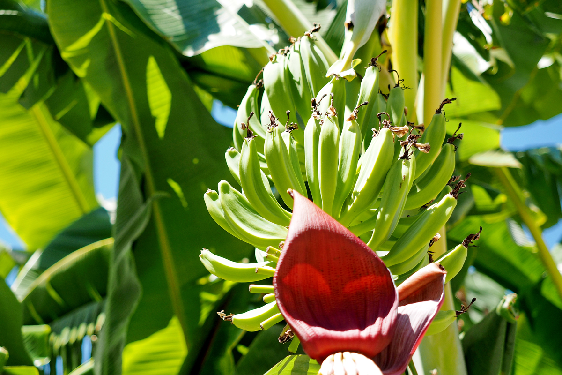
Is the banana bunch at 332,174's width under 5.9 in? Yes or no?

no

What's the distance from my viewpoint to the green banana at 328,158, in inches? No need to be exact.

29 in

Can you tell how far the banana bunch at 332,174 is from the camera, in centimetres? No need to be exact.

74 cm

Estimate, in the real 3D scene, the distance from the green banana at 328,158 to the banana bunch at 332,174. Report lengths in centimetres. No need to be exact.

2 cm

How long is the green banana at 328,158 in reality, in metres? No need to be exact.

0.13 m

